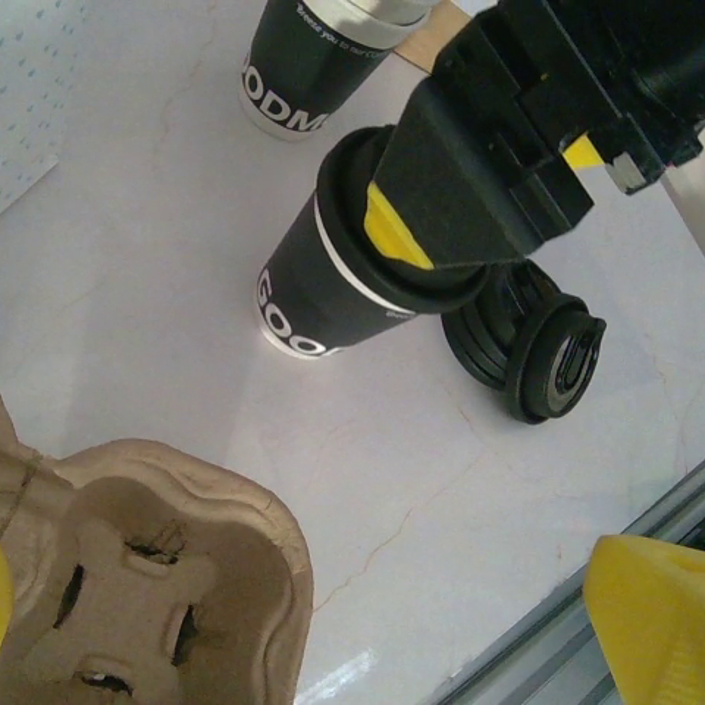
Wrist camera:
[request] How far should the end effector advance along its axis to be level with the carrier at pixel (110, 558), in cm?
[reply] Roughly 9.4 cm.
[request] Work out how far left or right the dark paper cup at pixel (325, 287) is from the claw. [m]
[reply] 0.014 m to the right.
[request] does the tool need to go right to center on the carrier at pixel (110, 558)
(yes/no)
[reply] No.
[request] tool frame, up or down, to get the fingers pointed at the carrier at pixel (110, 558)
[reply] Down.
